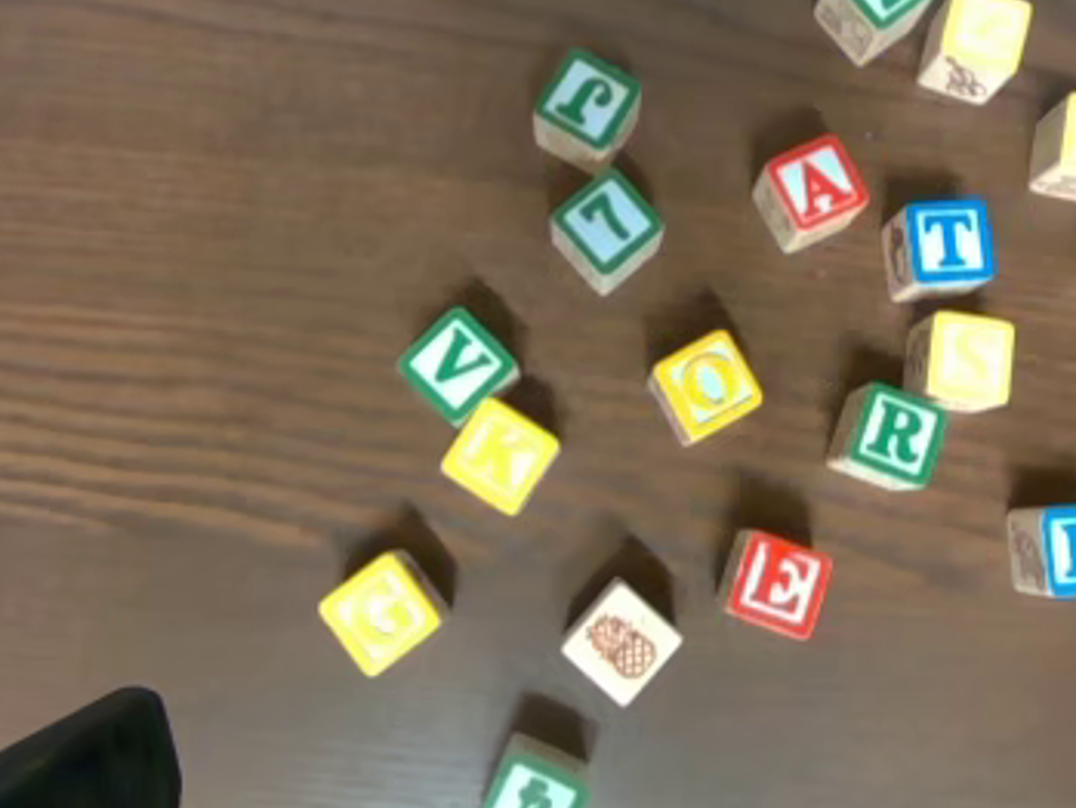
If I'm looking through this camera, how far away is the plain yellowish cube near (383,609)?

33.2 cm

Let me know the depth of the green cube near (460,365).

34.4 cm

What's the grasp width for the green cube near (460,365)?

2.9 cm

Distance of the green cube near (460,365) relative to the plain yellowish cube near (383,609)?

8.5 cm

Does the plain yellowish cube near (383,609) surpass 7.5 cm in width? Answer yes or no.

no

